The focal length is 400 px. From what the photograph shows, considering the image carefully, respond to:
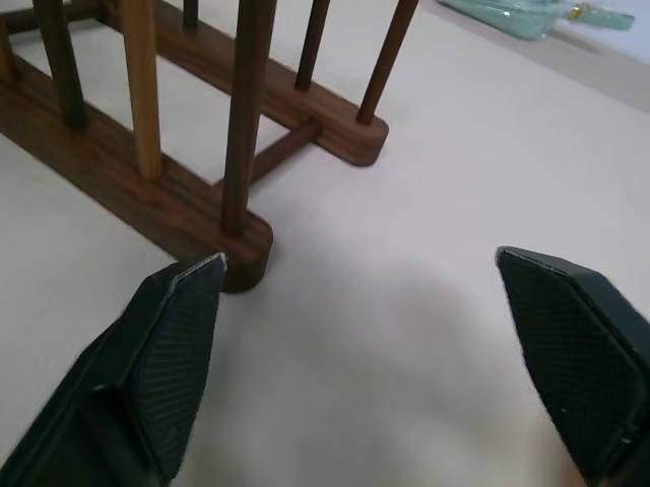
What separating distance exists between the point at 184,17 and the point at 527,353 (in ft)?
0.775

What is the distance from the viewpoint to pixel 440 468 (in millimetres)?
111

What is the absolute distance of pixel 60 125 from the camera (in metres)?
0.154

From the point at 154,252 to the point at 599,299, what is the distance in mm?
130

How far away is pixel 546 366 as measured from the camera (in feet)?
0.266

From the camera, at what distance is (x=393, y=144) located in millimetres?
223

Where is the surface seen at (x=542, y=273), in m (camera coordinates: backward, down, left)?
(-0.081, 0.006, -0.045)

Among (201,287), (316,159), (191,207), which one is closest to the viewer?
(201,287)

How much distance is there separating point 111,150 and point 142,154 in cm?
2.1

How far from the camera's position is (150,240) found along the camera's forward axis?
146 millimetres

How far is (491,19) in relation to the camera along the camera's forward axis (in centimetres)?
43.4

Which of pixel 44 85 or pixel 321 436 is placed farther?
pixel 44 85

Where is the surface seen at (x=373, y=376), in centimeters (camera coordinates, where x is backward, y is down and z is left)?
(-12.6, 4.2, -1.7)

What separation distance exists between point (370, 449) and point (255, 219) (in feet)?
0.274

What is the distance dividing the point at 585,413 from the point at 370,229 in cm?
11.1

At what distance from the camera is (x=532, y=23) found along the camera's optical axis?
45.3 centimetres

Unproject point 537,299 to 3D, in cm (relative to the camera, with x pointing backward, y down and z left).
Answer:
(-8.4, 1.2, -4.6)

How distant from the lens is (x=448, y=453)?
114mm

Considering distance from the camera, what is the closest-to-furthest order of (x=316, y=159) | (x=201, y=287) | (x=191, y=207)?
(x=201, y=287) < (x=191, y=207) < (x=316, y=159)

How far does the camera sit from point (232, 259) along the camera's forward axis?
0.133m

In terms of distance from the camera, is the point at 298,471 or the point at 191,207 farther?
the point at 191,207

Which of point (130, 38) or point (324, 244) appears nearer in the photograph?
point (130, 38)

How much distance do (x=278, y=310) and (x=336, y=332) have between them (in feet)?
0.067
